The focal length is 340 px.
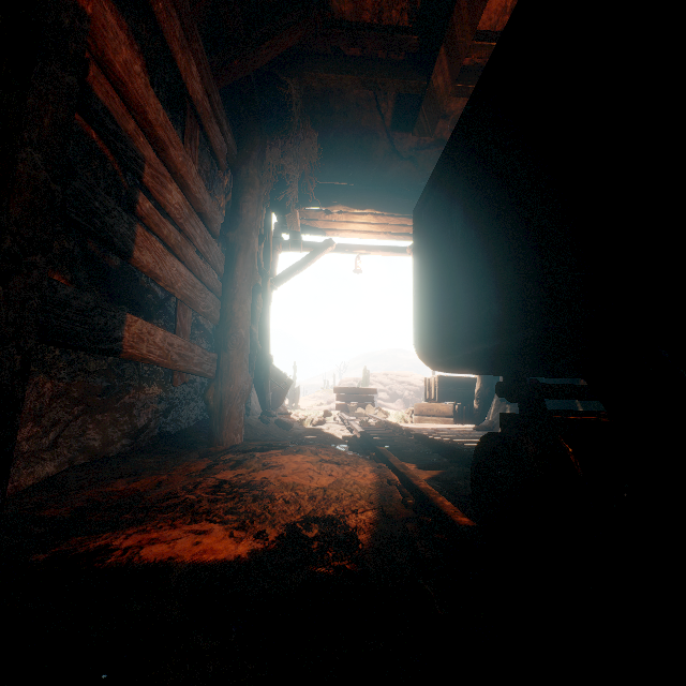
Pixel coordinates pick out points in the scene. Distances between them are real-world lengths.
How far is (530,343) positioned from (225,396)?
296cm

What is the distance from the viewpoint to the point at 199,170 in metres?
3.78

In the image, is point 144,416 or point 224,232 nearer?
point 144,416

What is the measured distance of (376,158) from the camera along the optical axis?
533 centimetres

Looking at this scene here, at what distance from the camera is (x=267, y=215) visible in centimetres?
623

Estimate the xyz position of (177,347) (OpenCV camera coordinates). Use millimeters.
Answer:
(-1199, 35, 2482)

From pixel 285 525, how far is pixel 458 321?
3.70 feet

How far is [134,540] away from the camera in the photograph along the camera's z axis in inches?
54.2

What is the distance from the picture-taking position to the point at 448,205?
1.21 m

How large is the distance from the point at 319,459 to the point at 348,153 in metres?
4.67

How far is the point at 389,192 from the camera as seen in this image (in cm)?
617

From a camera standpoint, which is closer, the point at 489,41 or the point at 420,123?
the point at 489,41

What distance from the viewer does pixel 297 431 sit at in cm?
546

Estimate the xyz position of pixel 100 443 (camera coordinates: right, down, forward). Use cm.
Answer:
(-208, 86, 294)

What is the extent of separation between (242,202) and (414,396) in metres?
34.1

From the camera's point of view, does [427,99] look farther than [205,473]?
Yes

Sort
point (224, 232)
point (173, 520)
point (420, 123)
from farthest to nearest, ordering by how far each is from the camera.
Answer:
point (224, 232), point (420, 123), point (173, 520)

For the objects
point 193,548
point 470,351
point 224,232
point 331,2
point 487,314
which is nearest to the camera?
point 487,314

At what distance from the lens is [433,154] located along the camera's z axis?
5.28 m

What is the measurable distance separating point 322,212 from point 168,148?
18.2 ft

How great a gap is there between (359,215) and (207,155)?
4202 millimetres

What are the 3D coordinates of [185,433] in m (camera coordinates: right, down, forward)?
(-1.81, 1.05, 3.96)

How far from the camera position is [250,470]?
7.37 ft
